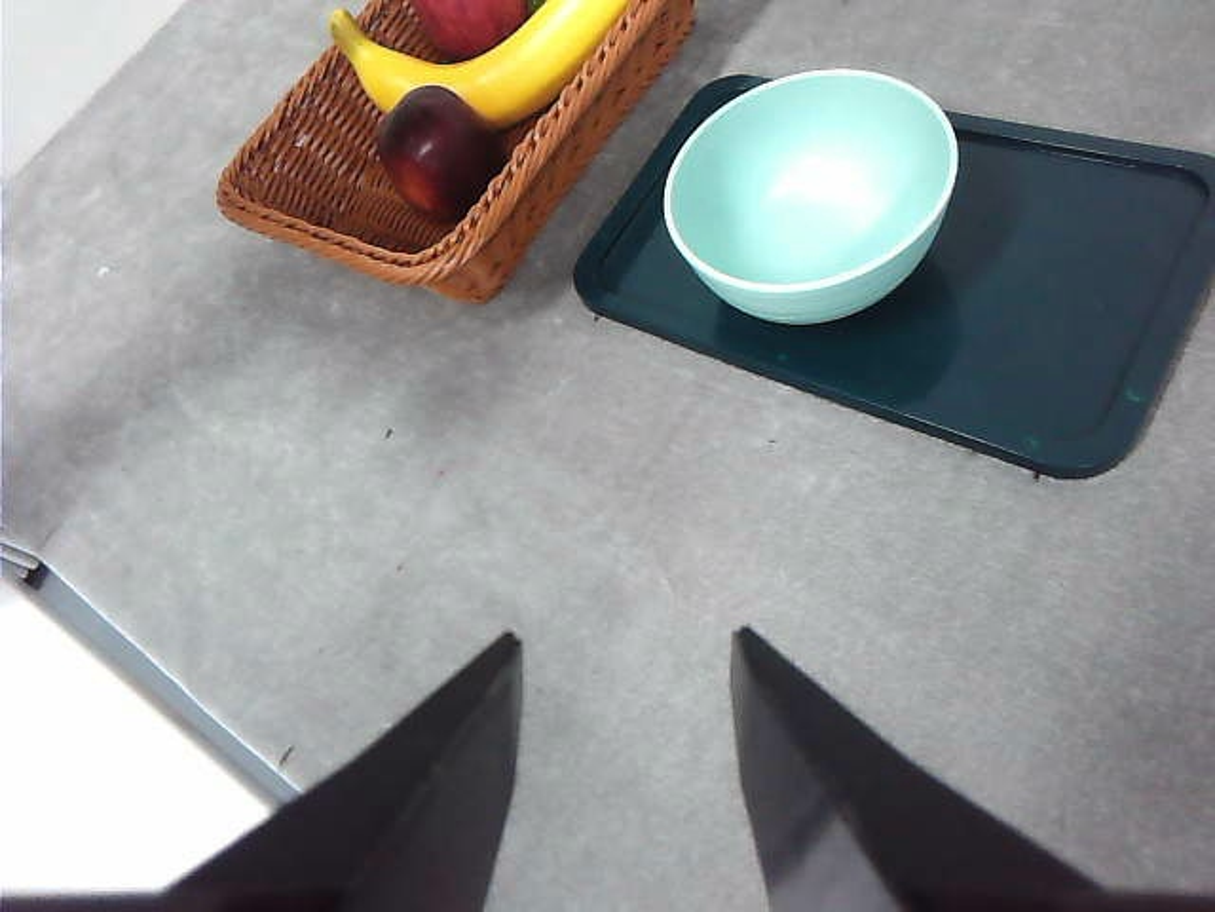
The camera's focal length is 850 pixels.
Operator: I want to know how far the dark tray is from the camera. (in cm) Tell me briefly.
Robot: Relative to the camera, the dark tray sits at a depth of 35.4 cm.
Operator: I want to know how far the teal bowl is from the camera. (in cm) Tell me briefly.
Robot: Relative to the camera, the teal bowl sits at a depth of 40.9 cm.
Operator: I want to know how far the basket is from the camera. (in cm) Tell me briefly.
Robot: Relative to the camera, the basket sits at a depth of 51.8 cm.
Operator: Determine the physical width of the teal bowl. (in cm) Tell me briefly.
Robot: Width-wise, the teal bowl comes in at 12.1 cm.
